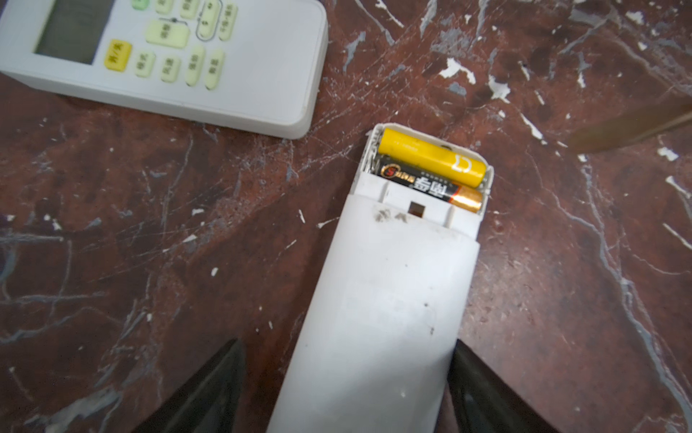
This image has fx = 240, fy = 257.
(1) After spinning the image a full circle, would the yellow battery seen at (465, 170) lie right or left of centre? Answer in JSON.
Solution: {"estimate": "right"}
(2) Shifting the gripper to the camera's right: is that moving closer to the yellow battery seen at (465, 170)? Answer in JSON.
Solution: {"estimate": "yes"}
